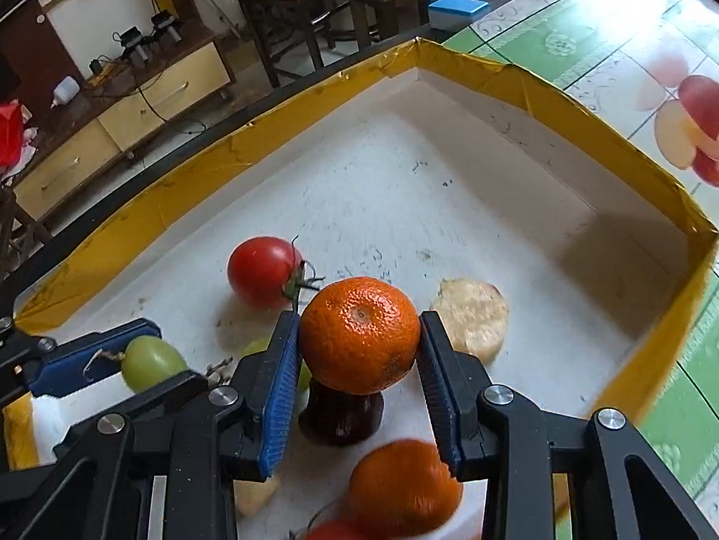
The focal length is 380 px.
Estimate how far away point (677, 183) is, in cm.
10.9
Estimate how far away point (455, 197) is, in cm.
17.3
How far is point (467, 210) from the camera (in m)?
0.169
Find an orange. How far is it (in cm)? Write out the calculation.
Position in the image: (361, 329)
Edges: (300, 323), (416, 347)
Apparent size = √((416 - 300)² + (347 - 323)²) = 118 px
Real size ≈ 3.4 cm
Distance = focal length × real size / apparent size = 380 × 3.4 / 118 = 10.9 cm
